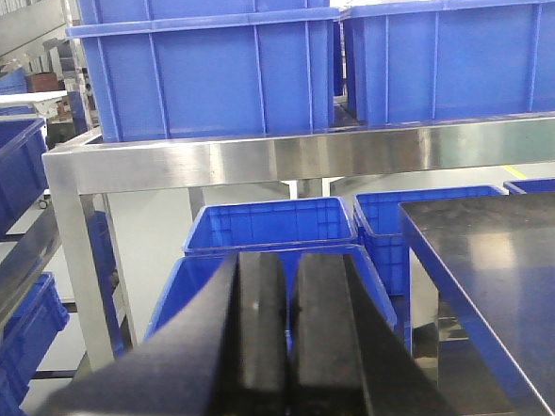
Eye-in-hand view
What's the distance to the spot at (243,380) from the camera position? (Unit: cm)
Around 8.2 centimeters.
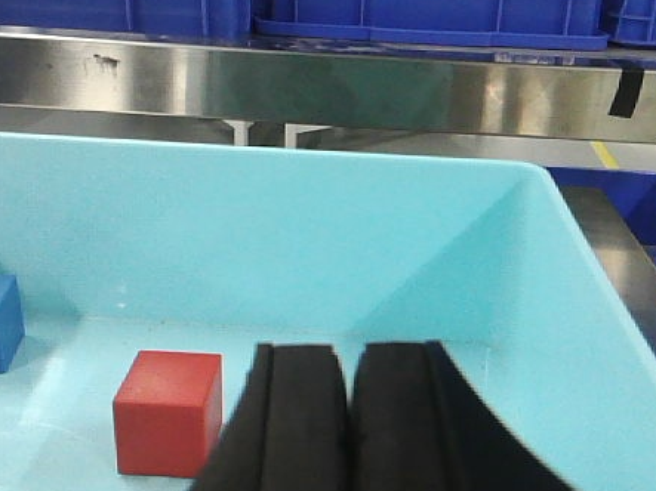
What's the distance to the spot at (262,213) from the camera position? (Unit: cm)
Around 36.5 centimeters.
